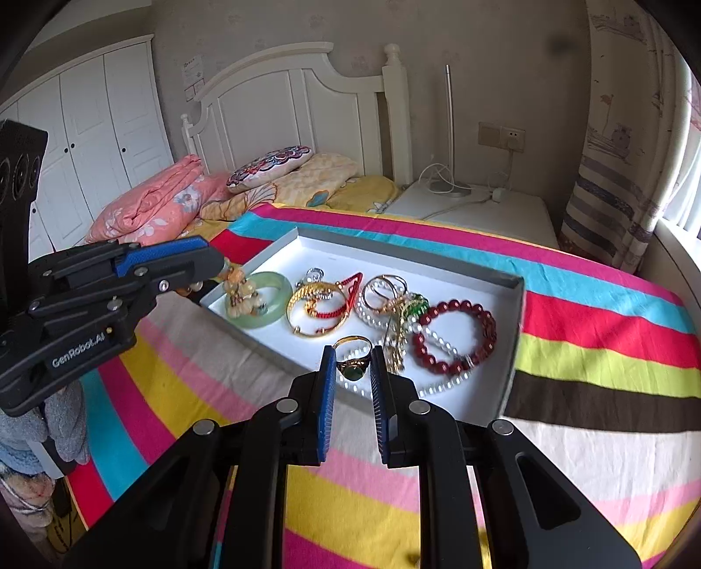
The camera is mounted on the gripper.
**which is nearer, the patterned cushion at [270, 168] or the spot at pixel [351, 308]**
The spot at pixel [351, 308]

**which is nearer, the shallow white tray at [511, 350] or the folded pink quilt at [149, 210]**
The shallow white tray

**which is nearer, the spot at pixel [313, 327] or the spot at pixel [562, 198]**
The spot at pixel [313, 327]

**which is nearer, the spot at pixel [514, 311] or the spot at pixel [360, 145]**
The spot at pixel [514, 311]

